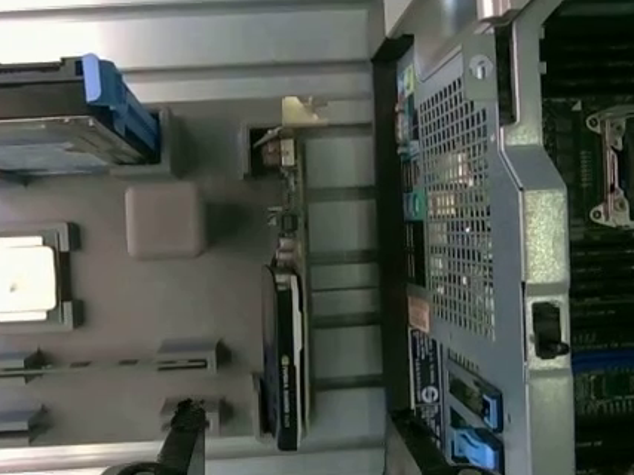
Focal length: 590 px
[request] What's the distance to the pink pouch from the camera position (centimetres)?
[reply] Not visible.
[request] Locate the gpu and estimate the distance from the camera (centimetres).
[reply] <284, 345>, 28.6 cm
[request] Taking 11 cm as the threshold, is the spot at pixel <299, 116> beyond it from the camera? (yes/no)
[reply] Yes.
